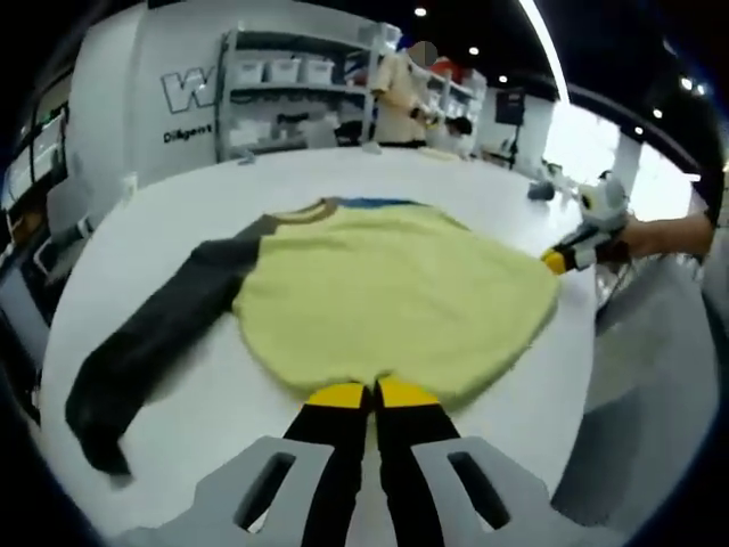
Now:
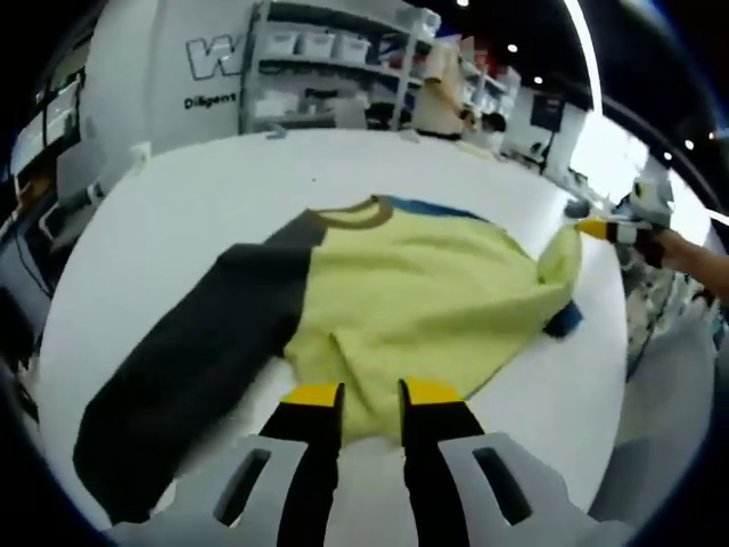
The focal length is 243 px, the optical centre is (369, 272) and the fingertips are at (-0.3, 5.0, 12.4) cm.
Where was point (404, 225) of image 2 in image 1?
[345, 216]
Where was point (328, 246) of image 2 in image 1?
[277, 236]
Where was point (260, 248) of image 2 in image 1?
[222, 241]
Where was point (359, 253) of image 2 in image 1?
[303, 238]
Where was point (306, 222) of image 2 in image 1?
[262, 223]
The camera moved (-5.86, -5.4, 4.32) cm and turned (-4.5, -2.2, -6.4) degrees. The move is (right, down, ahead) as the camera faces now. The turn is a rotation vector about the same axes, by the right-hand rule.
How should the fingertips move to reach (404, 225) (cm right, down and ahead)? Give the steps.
Match in image 1: (345, 216)
Lens distortion: small
Without the rotation = (345, 216) rotated by (4.5, 2.2, 6.4) degrees = (362, 194)
Disparity in x = 362 - 404 = -42 px
Pixels from centre = 362 - 369 = -7 px
Depth = (focal length × move right - pixels from centre × move ahead) / disparity = (243 × (-5.86) - (-7) × 4.32) / (-42) = (-1423.98 - (-30.24)) / (-42) = -1393.74 / (-42) = 33.2 cm
Right of the camera ≈ 4.9 cm
Down from the camera ≈ -6.6 cm
From the fingertips = (right, down, depth) - fingertips = (4.9, -6.6, 33.2) - (-0.3, 5.0, 12.4) = (5.2, -11.6, 20.8) cm
Between the fingers? no
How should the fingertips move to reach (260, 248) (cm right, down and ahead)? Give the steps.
Match in image 1: (222, 241)
Lens distortion: too large to triangulate
Depth by eye ≈ 21.4 cm
Right of the camera ≈ -10.4 cm
Down from the camera ≈ -2.3 cm
From the fingertips = (right, down, depth) - fingertips = (-10.4, -2.3, 21.4) - (-0.3, 5.0, 12.4) = (-10.1, -7.3, 9.0) cm
Between the fingers? no
